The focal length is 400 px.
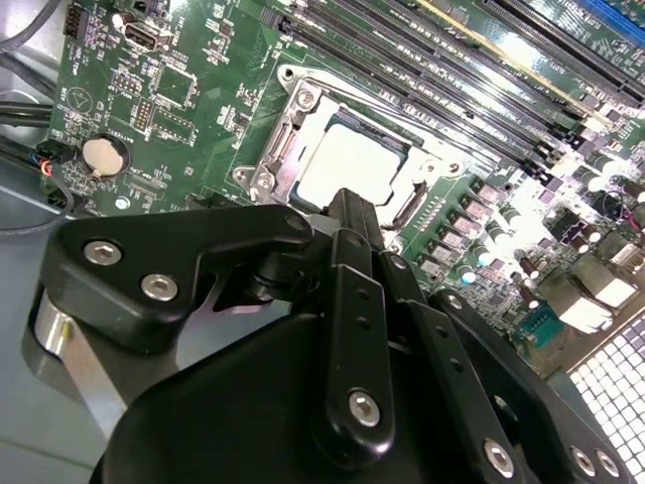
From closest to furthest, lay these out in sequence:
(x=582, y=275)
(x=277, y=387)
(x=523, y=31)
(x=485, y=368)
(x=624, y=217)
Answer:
(x=277, y=387) → (x=485, y=368) → (x=523, y=31) → (x=624, y=217) → (x=582, y=275)

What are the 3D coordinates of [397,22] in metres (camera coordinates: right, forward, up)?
(0.033, 0.170, 0.093)

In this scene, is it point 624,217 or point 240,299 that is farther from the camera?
point 624,217

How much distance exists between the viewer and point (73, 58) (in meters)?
0.185

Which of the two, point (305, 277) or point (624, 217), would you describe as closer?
point (305, 277)

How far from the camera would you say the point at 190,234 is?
0.295ft

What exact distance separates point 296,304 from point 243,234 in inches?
1.06

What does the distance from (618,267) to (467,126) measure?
0.116m

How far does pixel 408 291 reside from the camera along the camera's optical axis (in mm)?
114

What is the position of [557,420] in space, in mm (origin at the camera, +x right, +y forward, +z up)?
(53, 89, -41)

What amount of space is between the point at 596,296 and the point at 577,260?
0.027 meters

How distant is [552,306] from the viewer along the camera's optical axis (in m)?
0.225

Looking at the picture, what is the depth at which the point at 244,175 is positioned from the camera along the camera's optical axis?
21.3cm

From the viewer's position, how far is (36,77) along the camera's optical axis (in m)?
0.205

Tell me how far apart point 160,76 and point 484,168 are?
167 mm

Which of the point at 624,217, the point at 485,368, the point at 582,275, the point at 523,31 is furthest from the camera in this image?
the point at 582,275

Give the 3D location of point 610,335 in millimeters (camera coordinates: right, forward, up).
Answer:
(156, 213, -52)

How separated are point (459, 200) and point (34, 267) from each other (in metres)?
0.214

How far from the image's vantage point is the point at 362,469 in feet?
0.205

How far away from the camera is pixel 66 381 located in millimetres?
79

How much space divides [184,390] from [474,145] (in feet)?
0.598

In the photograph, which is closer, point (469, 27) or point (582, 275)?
point (469, 27)

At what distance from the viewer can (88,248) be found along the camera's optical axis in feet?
0.238
